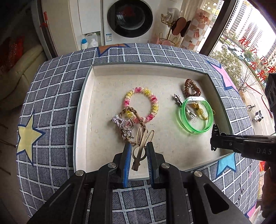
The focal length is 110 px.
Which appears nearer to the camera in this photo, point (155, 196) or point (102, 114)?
point (155, 196)

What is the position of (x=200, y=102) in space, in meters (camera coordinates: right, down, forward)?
(0.127, -0.032, 0.194)

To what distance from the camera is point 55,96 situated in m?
0.19

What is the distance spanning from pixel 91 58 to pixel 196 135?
32.1 cm

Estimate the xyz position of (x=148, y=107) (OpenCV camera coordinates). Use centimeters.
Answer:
(1.6, -1.8, 19.3)

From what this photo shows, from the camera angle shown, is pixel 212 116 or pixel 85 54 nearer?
pixel 212 116

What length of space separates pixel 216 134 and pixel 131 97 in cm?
16.1

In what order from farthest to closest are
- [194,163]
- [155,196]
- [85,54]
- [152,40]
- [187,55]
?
[152,40]
[187,55]
[85,54]
[194,163]
[155,196]

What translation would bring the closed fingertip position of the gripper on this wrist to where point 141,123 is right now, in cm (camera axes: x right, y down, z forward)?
(0.4, -2.6, 3.5)

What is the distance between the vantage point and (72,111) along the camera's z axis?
18.0 centimetres

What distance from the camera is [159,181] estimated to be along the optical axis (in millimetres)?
62

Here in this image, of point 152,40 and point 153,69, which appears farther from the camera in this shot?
point 152,40

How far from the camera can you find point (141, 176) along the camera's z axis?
14.6 centimetres

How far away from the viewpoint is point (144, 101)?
0.20m

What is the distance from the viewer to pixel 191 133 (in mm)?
183

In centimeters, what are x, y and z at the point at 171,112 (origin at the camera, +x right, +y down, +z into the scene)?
(6.1, -1.0, 19.5)

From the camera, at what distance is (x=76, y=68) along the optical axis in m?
0.23

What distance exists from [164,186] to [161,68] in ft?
0.73

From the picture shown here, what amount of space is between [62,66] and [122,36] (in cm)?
102.6

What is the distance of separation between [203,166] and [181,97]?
146 millimetres

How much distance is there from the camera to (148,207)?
0.13m

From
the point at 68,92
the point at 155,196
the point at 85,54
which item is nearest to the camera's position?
the point at 155,196

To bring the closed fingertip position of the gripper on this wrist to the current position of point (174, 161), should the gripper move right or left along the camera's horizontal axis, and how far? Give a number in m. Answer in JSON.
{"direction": "right", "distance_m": 0.059}

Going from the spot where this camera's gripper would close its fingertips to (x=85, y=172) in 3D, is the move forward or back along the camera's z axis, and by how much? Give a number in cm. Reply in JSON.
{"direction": "back", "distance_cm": 6.8}

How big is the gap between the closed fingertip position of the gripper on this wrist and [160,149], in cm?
5.2

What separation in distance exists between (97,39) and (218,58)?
4504mm

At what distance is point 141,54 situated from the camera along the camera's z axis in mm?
269
